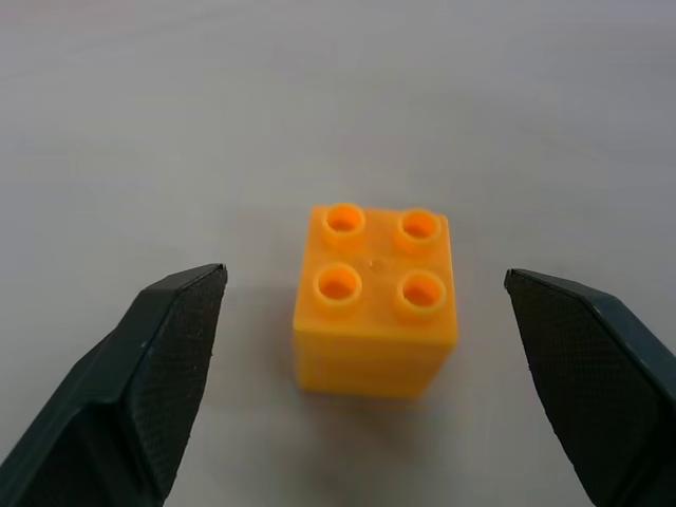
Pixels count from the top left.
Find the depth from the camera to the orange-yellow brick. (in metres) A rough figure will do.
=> The camera is 0.09 m from the orange-yellow brick.
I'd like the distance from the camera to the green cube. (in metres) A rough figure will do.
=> This image doesn't seem to have a green cube in it.
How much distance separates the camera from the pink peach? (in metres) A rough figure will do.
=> I can't answer that: there isn't a pink peach in the photo.
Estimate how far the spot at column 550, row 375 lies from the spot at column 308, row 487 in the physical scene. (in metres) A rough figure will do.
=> Just about 0.06 m.
